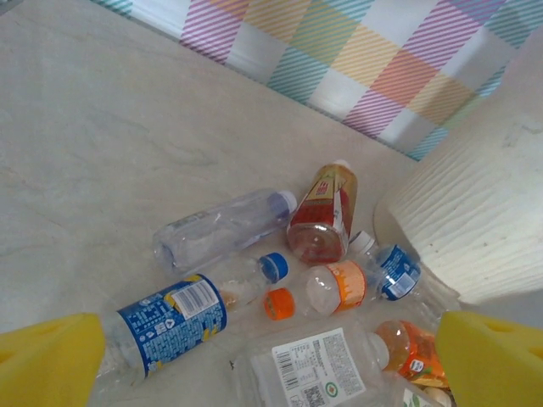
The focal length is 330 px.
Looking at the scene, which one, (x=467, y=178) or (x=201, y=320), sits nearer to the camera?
(x=201, y=320)

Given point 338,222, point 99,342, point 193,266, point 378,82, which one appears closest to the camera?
point 99,342

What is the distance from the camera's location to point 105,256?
321mm

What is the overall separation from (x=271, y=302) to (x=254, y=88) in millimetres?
405

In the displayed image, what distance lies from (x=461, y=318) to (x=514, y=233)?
1.144ft

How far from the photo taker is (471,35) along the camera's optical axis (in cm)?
54.5

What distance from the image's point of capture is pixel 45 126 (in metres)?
0.370

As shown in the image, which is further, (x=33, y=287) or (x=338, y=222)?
(x=338, y=222)

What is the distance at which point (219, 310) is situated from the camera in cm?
28.3

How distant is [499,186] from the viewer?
0.349 meters

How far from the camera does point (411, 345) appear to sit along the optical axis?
13.69 inches

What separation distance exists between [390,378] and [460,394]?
0.292 meters

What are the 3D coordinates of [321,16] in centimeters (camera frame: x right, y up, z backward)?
(8.9, 30.8, -54.1)

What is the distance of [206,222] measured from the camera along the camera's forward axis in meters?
0.335

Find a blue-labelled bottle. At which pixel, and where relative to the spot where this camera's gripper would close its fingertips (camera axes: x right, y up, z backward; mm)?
(170, 320), offset (-76, -55, -165)

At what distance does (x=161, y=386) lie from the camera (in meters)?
0.281

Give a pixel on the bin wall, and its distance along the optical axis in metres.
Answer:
(484, 229), 0.375 metres

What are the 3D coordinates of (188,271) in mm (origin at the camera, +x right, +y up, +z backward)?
(-74, -64, -317)

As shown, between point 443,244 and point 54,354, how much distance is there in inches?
17.24
